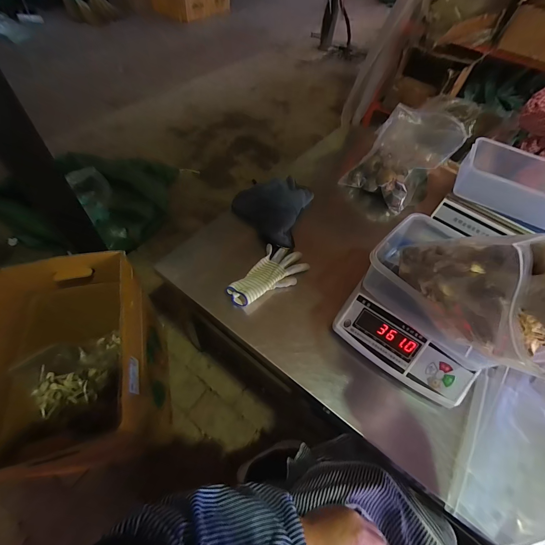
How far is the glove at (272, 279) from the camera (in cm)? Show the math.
Opposite edges: (293, 251), (240, 307)
True size ≈ 18.8 cm
Apparent size = √((293 − 240)² + (307 − 251)²) = 77 px
Focal length ≈ 280 px
Distance = focal length × true size / apparent size = 280 × 18.8 / 77 = 68.4 cm
